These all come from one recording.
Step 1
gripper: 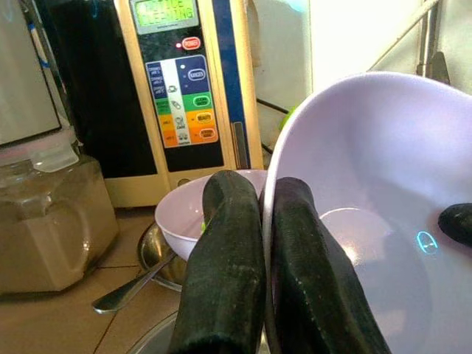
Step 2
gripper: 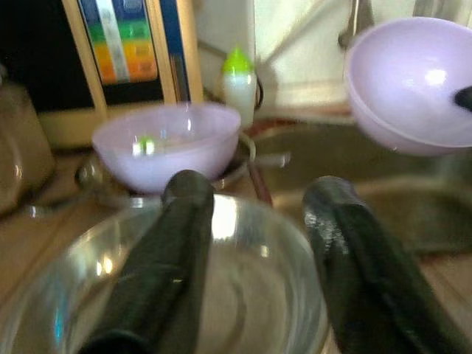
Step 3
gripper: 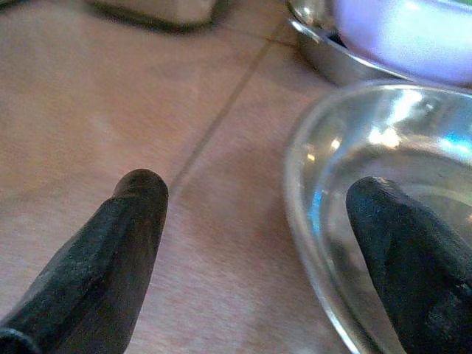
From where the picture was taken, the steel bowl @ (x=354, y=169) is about 5.8 inches away.
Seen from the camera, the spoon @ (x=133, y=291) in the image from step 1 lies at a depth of 8.7 inches.
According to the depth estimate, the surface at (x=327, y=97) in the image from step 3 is 5.5 inches from the camera.
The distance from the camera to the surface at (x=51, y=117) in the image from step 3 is 6.2 inches.
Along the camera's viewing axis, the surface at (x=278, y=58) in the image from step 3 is 8.8 inches out.
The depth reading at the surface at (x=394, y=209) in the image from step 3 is 3.0 inches.
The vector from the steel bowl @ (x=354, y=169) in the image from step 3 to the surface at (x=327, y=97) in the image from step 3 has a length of 1.5 inches.
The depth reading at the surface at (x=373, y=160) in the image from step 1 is 6.0 inches.
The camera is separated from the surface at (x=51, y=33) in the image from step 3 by 8.5 inches.
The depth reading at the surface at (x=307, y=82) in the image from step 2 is 21.6 inches.
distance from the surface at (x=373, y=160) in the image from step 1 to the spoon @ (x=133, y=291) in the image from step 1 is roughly 7.4 inches
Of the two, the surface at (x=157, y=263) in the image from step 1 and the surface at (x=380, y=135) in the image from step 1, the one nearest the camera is the surface at (x=380, y=135) in the image from step 1.
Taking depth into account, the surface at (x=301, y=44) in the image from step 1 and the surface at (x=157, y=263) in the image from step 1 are 15.6 inches apart.
